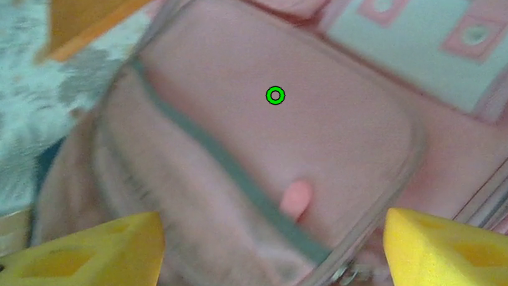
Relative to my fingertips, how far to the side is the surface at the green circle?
Right: 0.4 cm

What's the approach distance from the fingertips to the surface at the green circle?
Approximately 12.5 cm

